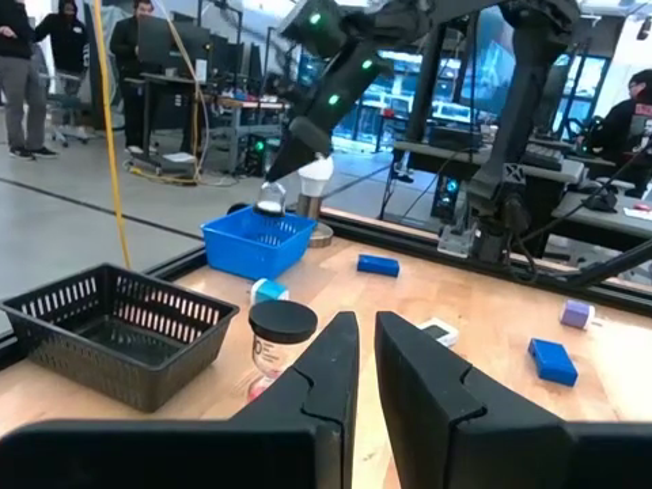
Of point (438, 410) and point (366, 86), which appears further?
point (366, 86)

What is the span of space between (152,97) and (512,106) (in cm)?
368.5

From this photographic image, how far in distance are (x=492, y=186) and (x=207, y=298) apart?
0.493 metres

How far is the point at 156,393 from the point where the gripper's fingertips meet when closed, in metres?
0.253

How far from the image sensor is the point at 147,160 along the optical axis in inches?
155.14

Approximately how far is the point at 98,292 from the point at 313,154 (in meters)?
0.294

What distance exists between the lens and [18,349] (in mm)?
350

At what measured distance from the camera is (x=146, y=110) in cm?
367.7

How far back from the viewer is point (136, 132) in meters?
3.871

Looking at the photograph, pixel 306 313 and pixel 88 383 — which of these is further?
pixel 88 383

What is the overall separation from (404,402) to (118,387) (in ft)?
0.978

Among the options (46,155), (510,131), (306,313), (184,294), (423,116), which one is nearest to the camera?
(306,313)

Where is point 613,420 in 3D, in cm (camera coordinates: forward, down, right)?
(40.1, 16.2, 26.4)

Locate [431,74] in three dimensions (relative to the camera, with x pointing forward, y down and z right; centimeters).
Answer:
(110.0, -42.4, 26.2)

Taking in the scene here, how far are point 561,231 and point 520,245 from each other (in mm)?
355

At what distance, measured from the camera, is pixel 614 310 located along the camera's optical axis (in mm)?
649

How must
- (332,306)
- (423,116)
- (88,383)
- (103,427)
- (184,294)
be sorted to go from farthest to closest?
(423,116) → (332,306) → (184,294) → (88,383) → (103,427)

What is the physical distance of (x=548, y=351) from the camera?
1.546 ft

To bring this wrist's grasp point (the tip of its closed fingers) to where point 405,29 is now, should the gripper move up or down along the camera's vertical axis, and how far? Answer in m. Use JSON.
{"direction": "up", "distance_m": 0.278}

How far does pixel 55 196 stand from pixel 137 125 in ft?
3.513

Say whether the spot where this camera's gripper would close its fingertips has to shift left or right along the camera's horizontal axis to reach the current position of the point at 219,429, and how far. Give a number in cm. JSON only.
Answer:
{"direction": "left", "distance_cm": 1.7}

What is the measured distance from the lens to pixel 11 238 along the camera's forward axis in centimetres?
234.0

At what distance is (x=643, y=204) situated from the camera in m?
1.184

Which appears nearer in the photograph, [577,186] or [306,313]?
[306,313]

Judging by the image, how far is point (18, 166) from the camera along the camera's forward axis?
356.2 centimetres

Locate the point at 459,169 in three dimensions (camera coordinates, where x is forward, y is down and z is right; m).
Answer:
(1.088, -0.185, 0.329)

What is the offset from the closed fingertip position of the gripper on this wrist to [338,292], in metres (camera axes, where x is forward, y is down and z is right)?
(0.462, 0.042, 0.008)
